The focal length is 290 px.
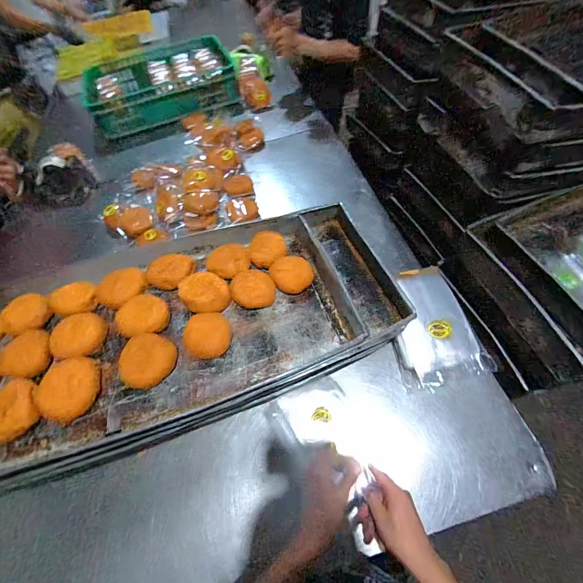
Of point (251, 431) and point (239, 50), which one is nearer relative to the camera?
point (251, 431)

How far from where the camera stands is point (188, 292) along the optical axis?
628mm

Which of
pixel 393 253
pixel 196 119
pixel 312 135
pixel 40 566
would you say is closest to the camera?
pixel 40 566

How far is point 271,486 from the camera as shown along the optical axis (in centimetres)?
57.0

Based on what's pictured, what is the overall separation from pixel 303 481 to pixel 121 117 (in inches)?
60.99

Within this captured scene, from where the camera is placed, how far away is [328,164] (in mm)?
1100

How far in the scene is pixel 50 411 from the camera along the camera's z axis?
0.534m

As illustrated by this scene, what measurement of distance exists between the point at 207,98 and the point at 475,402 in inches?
60.25

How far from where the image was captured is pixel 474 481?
550mm

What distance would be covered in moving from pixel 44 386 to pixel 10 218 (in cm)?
91.3

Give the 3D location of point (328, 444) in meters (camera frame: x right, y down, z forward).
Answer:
(0.069, 0.283, 0.542)

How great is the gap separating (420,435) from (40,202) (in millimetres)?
1457

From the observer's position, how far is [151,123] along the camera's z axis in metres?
1.353

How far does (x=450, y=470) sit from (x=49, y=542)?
75.6 centimetres

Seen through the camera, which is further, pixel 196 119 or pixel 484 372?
pixel 196 119

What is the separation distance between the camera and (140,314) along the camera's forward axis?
1.967ft

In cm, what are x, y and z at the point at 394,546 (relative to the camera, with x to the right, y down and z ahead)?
(13.6, 33.7, 38.8)

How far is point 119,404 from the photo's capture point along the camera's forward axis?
547mm

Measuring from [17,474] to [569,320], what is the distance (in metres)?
1.081

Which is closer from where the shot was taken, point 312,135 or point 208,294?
point 208,294

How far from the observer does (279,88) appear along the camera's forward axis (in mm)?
1529

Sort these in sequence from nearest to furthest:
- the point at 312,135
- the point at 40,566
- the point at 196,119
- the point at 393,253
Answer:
1. the point at 40,566
2. the point at 393,253
3. the point at 312,135
4. the point at 196,119

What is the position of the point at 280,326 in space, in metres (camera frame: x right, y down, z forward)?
(-0.025, 0.076, 0.642)
